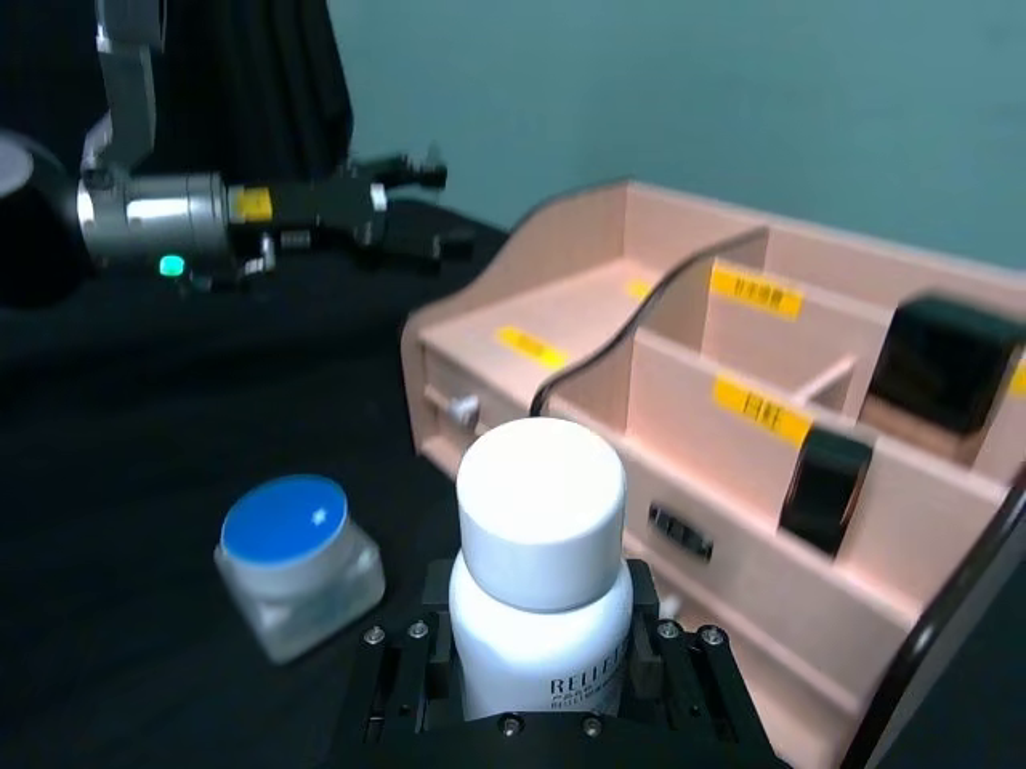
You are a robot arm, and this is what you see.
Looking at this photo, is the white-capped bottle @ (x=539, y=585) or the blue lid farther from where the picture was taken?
The blue lid

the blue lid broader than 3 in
No

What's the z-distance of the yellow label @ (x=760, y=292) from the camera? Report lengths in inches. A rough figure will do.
~12 in

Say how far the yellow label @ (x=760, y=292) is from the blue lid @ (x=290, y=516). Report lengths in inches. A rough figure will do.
~10 in

